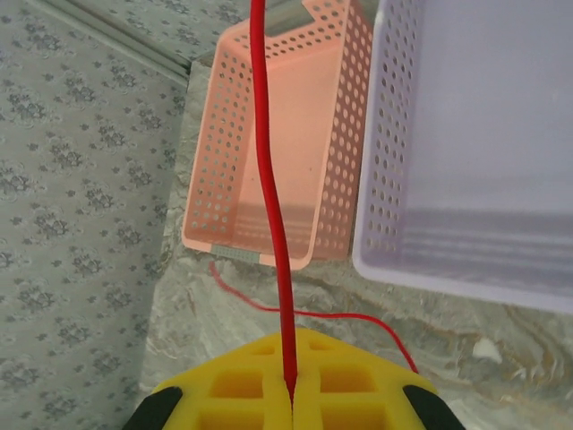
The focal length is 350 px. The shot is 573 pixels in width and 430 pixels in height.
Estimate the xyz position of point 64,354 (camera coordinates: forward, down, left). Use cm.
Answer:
(57.2, 22.9, 36.8)

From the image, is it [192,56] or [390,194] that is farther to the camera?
[192,56]

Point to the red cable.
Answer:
(269, 179)

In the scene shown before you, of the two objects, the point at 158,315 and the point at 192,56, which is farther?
the point at 192,56

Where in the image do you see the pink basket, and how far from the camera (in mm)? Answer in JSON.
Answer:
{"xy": [340, 161], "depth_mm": 350}

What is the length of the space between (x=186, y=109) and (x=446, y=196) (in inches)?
19.90

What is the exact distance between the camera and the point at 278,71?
0.51 m

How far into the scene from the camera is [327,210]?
337 millimetres

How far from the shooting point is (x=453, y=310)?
0.31 metres

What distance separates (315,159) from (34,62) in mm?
471

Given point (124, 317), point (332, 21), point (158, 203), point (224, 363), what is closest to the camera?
point (224, 363)

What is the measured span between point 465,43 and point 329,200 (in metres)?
0.20

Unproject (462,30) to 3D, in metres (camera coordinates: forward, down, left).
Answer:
(0.346, -0.185, -0.174)

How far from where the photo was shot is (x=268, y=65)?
20.30 inches

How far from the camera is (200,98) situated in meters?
0.64

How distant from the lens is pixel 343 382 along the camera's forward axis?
2.85 inches

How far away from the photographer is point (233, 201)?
50.5 cm

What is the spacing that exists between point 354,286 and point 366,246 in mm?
96

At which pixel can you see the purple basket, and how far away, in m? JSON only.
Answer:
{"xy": [466, 134], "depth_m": 0.327}

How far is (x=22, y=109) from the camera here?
0.53 m
